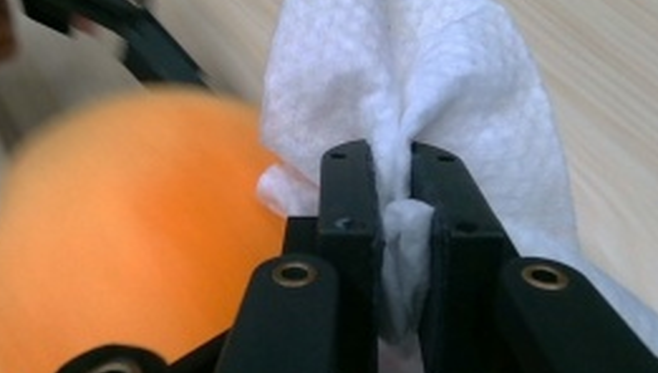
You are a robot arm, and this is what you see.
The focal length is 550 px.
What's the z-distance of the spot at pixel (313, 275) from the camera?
6.8 cm
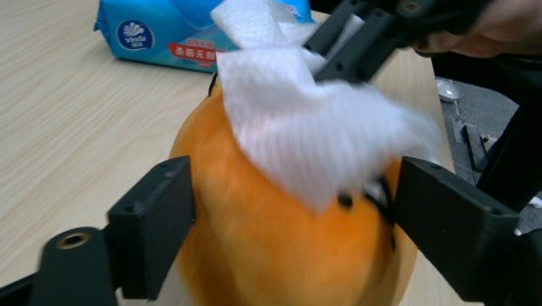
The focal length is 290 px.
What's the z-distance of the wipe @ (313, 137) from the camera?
9.7 cm
